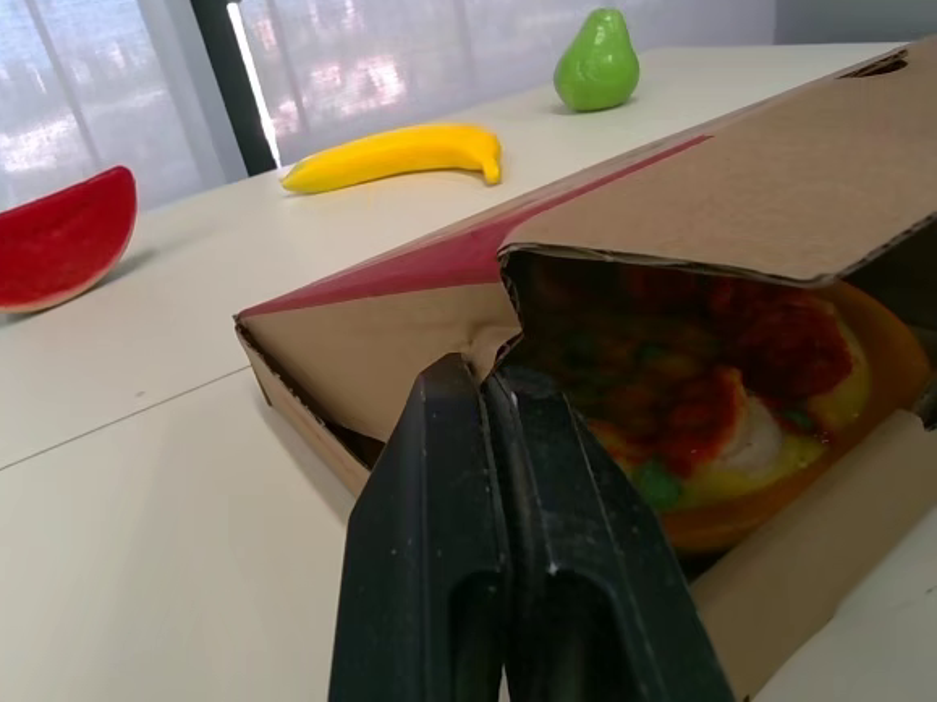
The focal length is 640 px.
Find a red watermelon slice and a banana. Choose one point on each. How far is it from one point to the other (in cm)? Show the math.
Red watermelon slice: at (28, 257), depth: about 40.7 cm
Banana: at (421, 148), depth: about 51.9 cm
Offset across the image: about 27.0 cm
Depth offset = 51.9 - 40.7 = 11.2 cm
Distance = sqrt(offset across the image^2 + depth offset^2) = sqrt(27.0^2 + 11.2^2) = 29.2 cm
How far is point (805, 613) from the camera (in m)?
0.129
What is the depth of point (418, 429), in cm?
7.3
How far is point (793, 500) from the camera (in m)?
0.129
